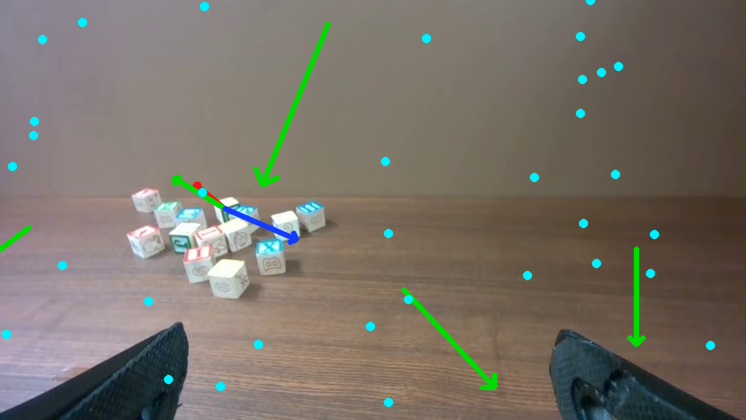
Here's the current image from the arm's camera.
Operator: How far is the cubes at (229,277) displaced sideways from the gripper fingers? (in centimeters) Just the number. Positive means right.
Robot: -14.9
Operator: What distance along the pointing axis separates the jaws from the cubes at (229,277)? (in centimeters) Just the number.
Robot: 25.8
